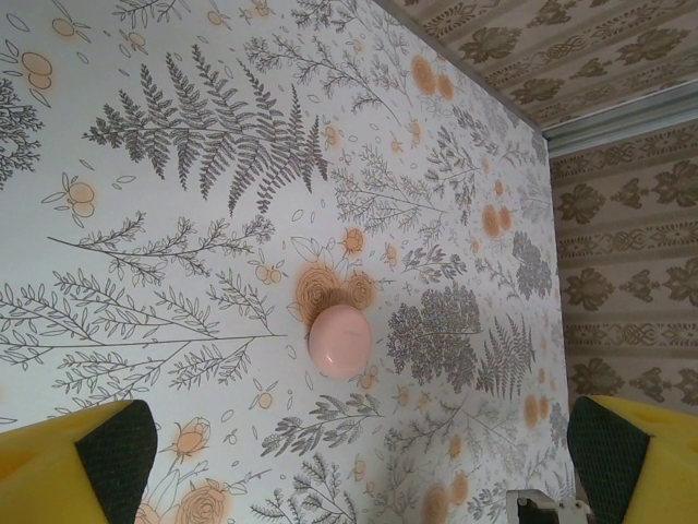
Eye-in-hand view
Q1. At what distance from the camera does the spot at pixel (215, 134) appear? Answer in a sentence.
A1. The scene depth at the spot at pixel (215, 134) is 253 mm.

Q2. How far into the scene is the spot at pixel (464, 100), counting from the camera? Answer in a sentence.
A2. The spot at pixel (464, 100) appears at a camera distance of 485 mm.

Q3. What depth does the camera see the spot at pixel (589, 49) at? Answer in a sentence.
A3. Relative to the camera, the spot at pixel (589, 49) sits at a depth of 513 mm.

